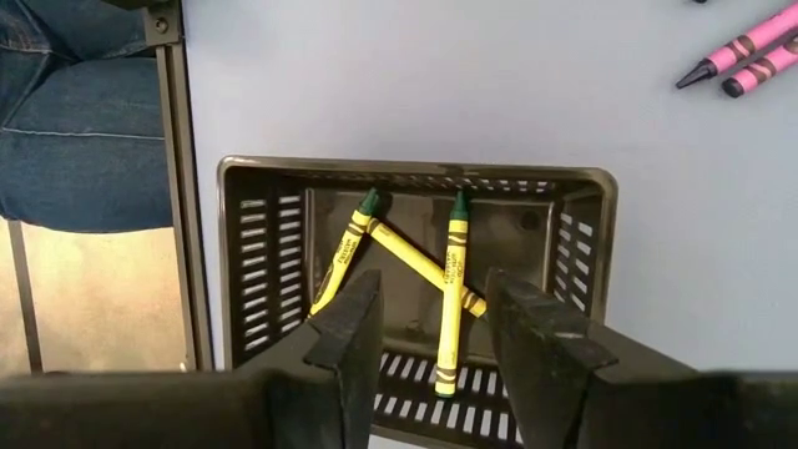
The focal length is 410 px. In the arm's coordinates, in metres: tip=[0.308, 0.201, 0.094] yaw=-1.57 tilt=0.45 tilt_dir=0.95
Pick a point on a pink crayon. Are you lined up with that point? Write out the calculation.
Pink crayon: at (736, 54)
Going straight down, the gripper lands at: (489, 243)
Offset right in the image: about 0.091 m
Offset up in the image: about 0.077 m
Image right, in the arm's axes = (cos(yaw), sin(yaw)) = (cos(-1.57), sin(-1.57)) = (0.001, -1.000)
Image up, in the arm's axes = (-sin(yaw), cos(yaw)) = (1.000, 0.001)
Move = offset right * image right + offset up * image up = 0.091 * (0.001, -1.000) + 0.077 * (1.000, 0.001) = (0.077, -0.091) m
Target = tip + move = (0.308, 0.201) + (0.077, -0.091) = (0.385, 0.110) m
Distance to move = sqrt(0.077^2 + (-0.091)^2) = 0.119 m
Lined up (within 0.02 m)? 0.119 >= 0.02, so no
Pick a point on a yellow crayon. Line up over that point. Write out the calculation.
Yellow crayon: at (355, 228)
Going straight down, the gripper lands at: (489, 243)
Offset right in the image: about -0.062 m
Offset up in the image: about 0.006 m
Image right, in the arm's axes = (cos(yaw), sin(yaw)) = (cos(-1.57), sin(-1.57)) = (0.001, -1.000)
Image up, in the arm's axes = (-sin(yaw), cos(yaw)) = (1.000, 0.001)
Move = offset right * image right + offset up * image up = -0.062 * (0.001, -1.000) + 0.006 * (1.000, 0.001) = (0.006, 0.062) m
Target = tip + move = (0.308, 0.201) + (0.006, 0.062) = (0.314, 0.263) m
Distance to move = sqrt(0.006^2 + 0.062^2) = 0.062 m
Lined up already (within 0.02 m)? 0.062 >= 0.02, so no
